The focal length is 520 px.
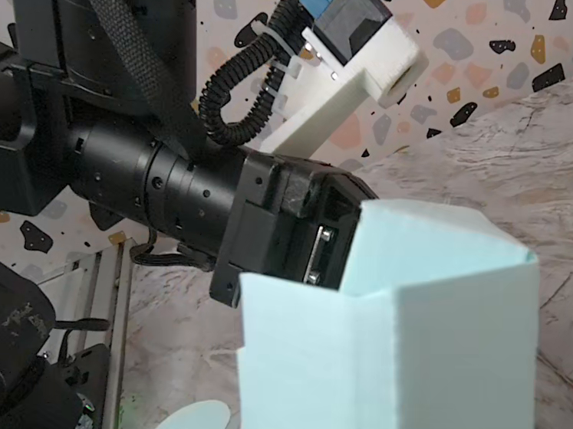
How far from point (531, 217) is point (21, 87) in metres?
0.408

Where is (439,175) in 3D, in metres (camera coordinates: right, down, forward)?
(0.183, -0.042, 0.594)

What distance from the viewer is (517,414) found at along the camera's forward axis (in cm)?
8.5

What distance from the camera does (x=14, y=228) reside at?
0.722 m

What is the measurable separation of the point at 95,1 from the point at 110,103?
41 mm

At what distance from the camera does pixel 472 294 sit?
0.079m

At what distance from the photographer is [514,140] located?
1.961 ft

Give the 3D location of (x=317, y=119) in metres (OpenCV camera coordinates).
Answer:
(0.017, -0.041, 0.250)

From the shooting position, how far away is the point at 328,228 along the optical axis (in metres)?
0.243

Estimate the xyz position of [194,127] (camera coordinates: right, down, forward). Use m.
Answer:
(-0.040, -0.037, 0.263)

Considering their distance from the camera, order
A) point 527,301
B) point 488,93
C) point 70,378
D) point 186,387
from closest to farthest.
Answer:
1. point 527,301
2. point 186,387
3. point 70,378
4. point 488,93

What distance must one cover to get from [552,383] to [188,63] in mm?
288

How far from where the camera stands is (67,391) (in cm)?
44.5

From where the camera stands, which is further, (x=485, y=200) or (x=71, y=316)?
(x=71, y=316)

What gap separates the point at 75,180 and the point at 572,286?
351mm

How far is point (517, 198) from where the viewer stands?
0.501 m

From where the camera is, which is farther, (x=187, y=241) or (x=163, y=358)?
(x=163, y=358)

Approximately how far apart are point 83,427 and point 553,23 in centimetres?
74.4

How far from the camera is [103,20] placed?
23.9 cm

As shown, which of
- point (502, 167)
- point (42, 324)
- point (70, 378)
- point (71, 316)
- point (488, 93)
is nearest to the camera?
point (42, 324)

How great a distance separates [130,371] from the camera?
0.508 meters

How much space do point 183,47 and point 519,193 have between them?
0.380m
